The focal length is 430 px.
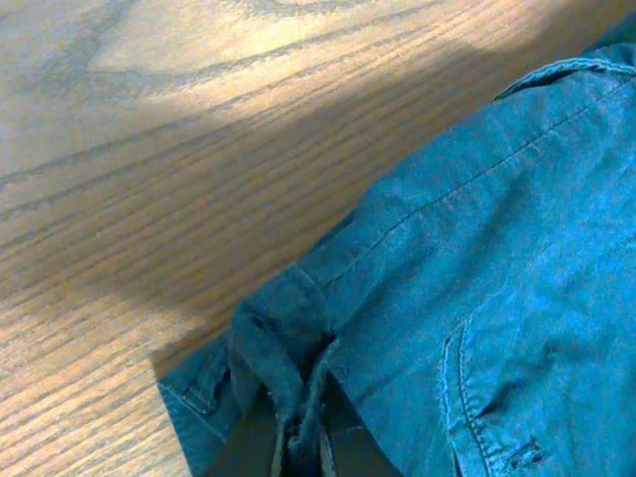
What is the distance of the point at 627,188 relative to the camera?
0.219m

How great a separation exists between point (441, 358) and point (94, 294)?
0.491 ft

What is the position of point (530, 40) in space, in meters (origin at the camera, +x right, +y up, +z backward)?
(0.116, 0.108, -0.238)

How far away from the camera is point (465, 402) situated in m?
0.189

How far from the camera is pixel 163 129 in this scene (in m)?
0.193

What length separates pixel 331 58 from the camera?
21.5 centimetres

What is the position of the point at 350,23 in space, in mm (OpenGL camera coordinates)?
(16, 110, -220)

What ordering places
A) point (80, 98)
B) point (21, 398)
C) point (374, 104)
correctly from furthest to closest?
point (374, 104), point (80, 98), point (21, 398)

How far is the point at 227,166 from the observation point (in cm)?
19.6

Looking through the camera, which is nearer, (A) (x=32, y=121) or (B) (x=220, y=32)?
(A) (x=32, y=121)

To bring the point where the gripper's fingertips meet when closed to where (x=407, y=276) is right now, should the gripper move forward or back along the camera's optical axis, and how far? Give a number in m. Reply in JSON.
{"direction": "forward", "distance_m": 0.083}

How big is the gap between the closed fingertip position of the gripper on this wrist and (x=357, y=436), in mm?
32

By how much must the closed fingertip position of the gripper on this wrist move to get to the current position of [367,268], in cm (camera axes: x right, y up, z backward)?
(2.4, 2.2, -7.6)

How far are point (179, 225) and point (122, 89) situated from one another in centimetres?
6.9

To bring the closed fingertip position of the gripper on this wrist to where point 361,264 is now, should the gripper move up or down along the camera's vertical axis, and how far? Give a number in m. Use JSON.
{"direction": "up", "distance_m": 0.024}

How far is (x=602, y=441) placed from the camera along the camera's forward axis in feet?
0.665

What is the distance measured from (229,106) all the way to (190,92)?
0.064 feet

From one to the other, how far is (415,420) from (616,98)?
189 mm

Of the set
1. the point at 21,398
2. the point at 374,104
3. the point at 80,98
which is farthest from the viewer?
the point at 374,104

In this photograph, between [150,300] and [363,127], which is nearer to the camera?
[150,300]

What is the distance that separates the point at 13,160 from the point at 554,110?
0.811ft

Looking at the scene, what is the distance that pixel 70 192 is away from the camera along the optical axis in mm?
181

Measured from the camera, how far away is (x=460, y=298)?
0.188 meters

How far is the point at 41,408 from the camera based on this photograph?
0.543 feet

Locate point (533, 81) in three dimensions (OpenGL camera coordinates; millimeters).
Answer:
(106, 77, -215)

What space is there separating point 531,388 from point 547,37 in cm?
18.7
